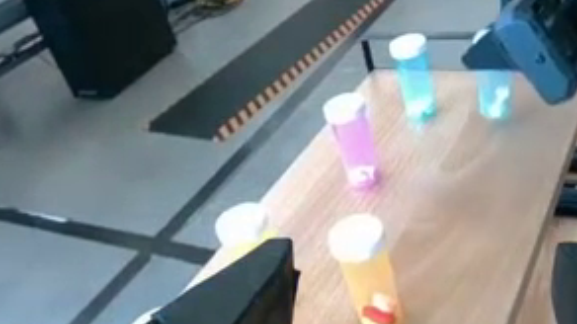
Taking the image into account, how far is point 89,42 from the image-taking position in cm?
330.2

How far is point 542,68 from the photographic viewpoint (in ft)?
1.134

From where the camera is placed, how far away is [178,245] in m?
2.192

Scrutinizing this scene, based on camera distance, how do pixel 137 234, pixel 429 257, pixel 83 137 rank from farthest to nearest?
pixel 83 137
pixel 137 234
pixel 429 257

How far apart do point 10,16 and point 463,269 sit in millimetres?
3540

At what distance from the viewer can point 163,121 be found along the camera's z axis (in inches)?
119.20

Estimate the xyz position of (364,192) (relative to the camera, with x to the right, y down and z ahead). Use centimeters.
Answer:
(5.2, 2.1, 43.1)

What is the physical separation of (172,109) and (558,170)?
2.814m

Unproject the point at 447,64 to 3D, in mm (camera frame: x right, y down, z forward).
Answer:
(681, -418, 2670)

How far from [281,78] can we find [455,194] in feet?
8.820

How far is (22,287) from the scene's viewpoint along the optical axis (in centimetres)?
226.5

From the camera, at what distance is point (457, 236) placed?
36.8 centimetres

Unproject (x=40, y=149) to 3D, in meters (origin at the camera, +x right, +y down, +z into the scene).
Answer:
(-1.133, -0.060, 3.145)

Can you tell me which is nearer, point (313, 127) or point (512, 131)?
point (512, 131)

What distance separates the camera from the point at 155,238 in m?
2.275

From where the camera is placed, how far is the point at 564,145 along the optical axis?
0.405 m

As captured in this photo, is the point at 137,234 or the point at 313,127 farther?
the point at 313,127

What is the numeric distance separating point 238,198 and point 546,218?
1992 millimetres

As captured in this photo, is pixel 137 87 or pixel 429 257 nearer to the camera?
pixel 429 257

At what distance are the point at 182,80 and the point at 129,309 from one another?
63.03 inches

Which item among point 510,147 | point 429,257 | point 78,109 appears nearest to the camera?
point 429,257

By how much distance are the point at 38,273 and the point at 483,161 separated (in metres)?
2.154

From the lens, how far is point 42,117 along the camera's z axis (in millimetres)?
3431
